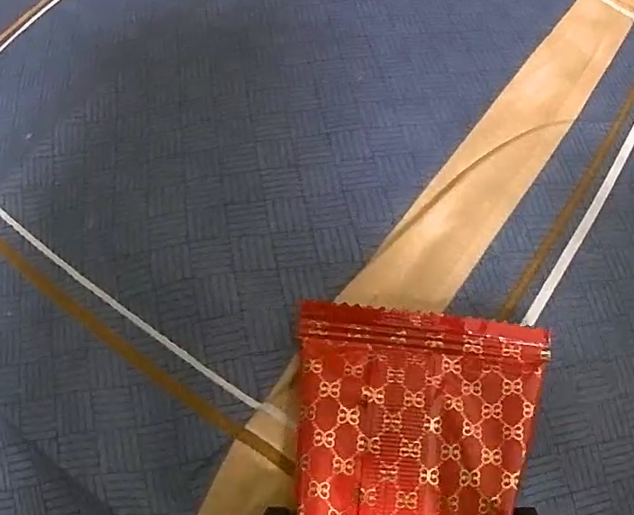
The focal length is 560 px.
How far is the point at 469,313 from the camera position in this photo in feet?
0.457

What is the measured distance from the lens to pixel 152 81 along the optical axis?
18.3 centimetres

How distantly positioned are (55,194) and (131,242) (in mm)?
36

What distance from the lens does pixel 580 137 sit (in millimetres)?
168

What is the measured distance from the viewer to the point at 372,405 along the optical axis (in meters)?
0.117

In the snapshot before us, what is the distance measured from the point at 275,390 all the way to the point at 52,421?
0.200 ft

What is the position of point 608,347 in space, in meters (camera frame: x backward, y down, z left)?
(-0.134, 0.022, -0.078)

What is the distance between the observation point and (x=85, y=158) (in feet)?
0.553

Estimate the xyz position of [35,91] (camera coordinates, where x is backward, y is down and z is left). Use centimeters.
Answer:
(-18.7, -6.8, 10.7)

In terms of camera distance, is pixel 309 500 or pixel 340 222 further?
pixel 340 222

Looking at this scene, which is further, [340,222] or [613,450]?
[340,222]

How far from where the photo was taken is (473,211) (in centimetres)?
15.4

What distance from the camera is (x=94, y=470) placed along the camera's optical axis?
4.88 inches

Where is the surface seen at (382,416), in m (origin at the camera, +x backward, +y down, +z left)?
(-0.116, 0.034, -0.014)

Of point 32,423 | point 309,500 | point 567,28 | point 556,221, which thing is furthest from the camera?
point 567,28

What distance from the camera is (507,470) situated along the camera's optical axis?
0.109m

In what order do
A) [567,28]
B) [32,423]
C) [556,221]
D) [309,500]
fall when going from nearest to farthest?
[309,500], [32,423], [556,221], [567,28]

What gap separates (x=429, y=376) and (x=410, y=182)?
2.46 inches

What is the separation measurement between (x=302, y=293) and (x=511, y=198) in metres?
0.067

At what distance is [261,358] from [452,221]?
0.212 feet

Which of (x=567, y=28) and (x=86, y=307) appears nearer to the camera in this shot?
(x=86, y=307)

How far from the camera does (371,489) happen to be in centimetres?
10.8

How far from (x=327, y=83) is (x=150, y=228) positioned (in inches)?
2.87
